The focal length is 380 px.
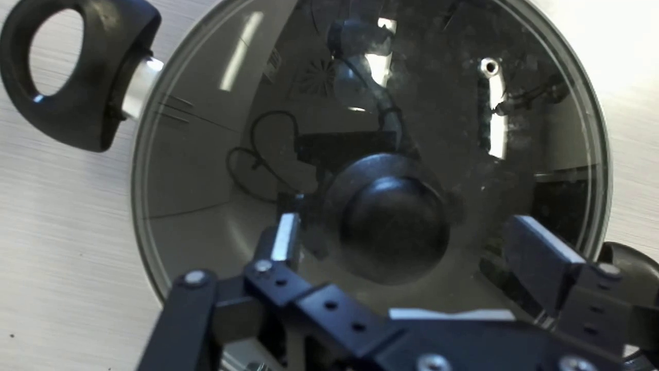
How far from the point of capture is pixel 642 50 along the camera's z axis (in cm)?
29.6

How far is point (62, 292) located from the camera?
313 mm

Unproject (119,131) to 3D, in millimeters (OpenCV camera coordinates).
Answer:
(-163, -43, 290)

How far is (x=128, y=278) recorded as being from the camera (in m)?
0.313

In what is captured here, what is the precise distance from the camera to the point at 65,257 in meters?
0.307

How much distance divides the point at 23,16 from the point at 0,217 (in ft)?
0.657

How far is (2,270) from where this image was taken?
307 mm

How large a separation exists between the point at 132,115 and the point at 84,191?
0.136m

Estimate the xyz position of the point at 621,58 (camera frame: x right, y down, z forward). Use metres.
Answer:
(0.228, -0.101, 0.297)

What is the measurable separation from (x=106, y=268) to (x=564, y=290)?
0.322 m

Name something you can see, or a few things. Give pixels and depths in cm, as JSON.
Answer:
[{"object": "pot handle", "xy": [103, 103], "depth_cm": 19.3}]

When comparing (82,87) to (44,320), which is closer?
(82,87)

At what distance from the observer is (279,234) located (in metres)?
0.139

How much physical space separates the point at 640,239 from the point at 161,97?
388mm

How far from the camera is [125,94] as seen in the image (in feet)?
0.657

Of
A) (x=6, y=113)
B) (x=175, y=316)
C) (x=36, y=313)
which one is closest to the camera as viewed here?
(x=175, y=316)

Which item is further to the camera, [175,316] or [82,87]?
[82,87]

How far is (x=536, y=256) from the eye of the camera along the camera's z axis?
0.138 m
